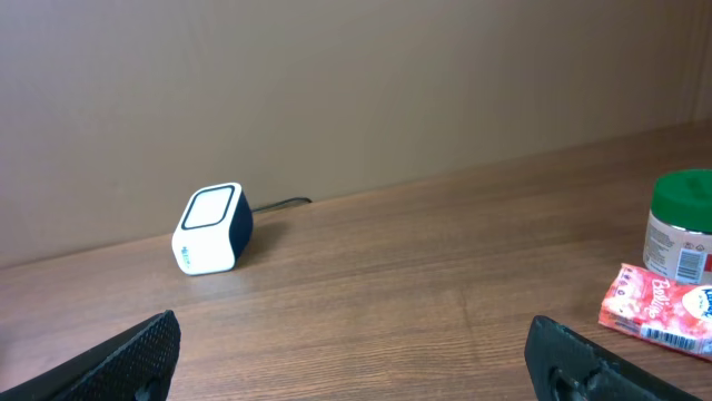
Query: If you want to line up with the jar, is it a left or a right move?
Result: Right.
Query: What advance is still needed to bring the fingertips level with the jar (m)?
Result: 0.172 metres.
